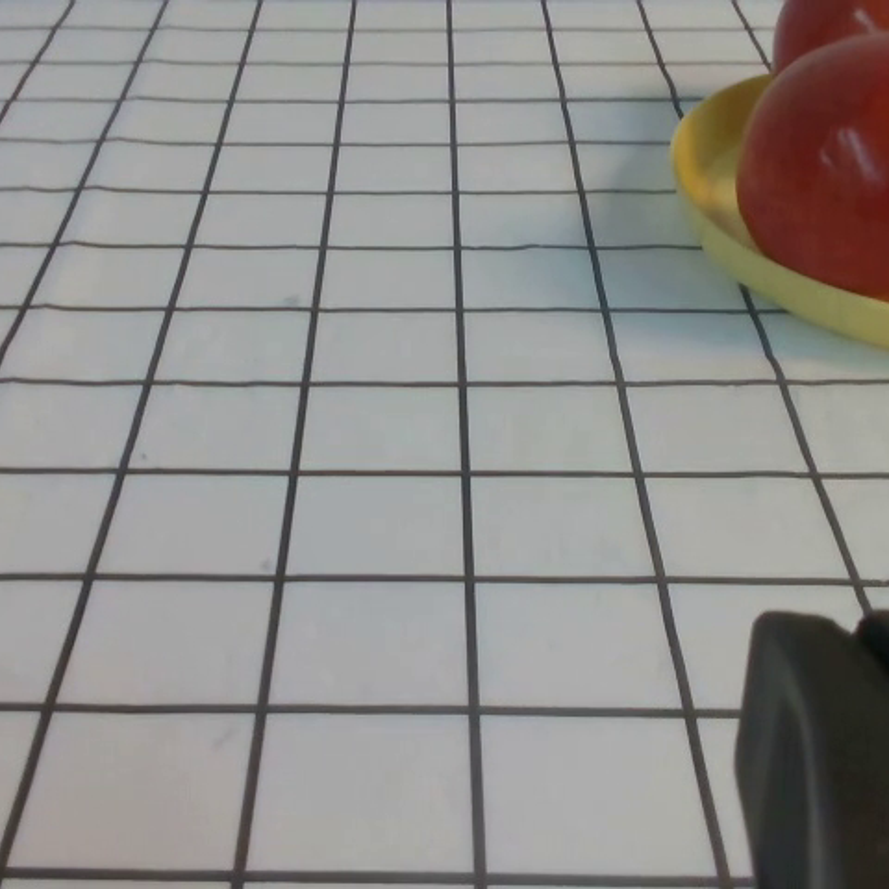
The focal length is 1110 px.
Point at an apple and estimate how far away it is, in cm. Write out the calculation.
Position in the image: (873, 149)
Opposite edges: (871, 36), (871, 295)
Span in the image = 295 - 36 = 259 px
True span ≈ 7.6 cm
Depth = focal length * true span / span in the image = 1110 * 7.6 / 259 = 32.6 cm
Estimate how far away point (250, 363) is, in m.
0.353
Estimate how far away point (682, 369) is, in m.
0.346
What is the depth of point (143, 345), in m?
0.360
